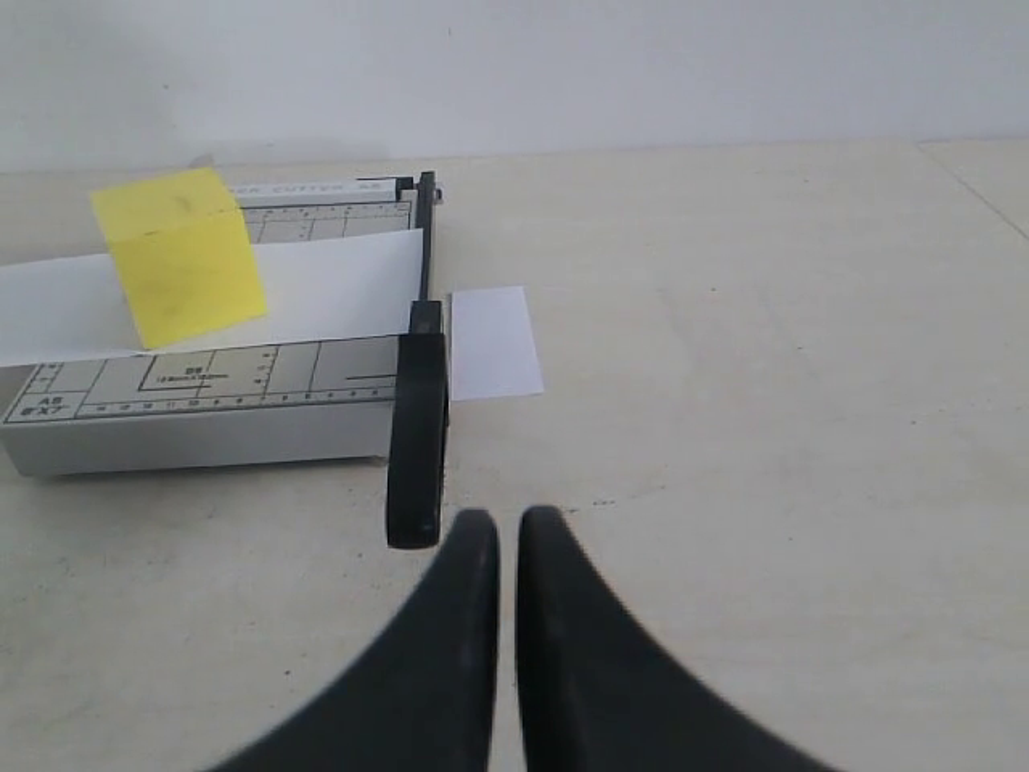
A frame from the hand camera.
Query: Work out whether the yellow cube at pixel (179, 256) or the black cutter blade at pixel (422, 394) is the more distant one.
Result: The yellow cube sits farther back.
Query: Work out whether the grey cutter board at pixel (195, 410) or the white paper at pixel (323, 290) is the more distant one.
Result: The white paper sits farther back.
Query: Length of the straight line joining the white paper at pixel (323, 290) and the grey cutter board at pixel (195, 410)? Roughly is fine.
Result: 103 millimetres or so.
